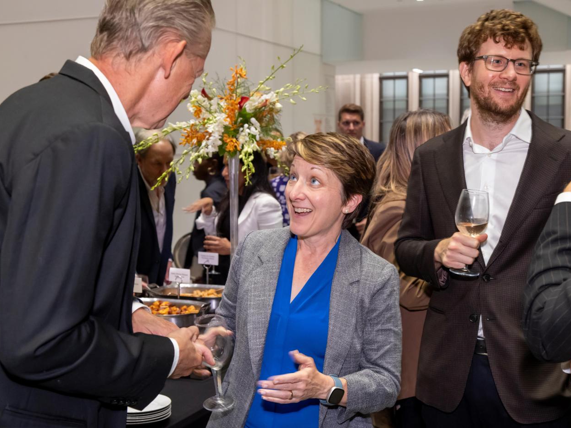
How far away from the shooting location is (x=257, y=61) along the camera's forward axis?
715 cm

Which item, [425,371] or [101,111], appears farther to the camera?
[425,371]

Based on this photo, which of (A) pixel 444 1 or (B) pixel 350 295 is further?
(A) pixel 444 1

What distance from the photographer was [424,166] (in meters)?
2.27

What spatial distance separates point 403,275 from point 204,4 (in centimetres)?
182

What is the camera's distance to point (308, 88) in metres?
8.30

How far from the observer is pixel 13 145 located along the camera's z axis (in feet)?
3.53

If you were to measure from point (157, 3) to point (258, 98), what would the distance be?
1.88m

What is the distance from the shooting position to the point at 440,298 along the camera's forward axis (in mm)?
2173

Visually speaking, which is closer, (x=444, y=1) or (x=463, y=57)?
(x=463, y=57)

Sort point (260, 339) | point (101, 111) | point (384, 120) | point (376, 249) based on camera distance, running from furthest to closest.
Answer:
point (384, 120) > point (376, 249) > point (260, 339) > point (101, 111)

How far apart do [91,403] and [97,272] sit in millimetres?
284

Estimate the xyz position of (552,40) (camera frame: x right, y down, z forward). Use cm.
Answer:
(335, -218, 790)

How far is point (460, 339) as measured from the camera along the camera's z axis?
2.05 meters

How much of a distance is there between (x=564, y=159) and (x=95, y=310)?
1.54 metres

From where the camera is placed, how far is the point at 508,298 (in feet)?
6.52

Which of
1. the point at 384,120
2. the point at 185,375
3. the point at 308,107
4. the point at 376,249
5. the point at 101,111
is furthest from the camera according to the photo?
the point at 384,120

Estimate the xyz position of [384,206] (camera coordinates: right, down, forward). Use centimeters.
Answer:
(46, -3, 290)

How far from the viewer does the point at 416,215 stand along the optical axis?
2281 mm

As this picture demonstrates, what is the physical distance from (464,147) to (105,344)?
156 cm

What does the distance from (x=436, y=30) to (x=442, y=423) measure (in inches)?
309

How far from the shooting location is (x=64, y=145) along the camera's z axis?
1038 mm

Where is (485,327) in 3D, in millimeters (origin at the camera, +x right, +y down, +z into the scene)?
(641, 363, 2017)
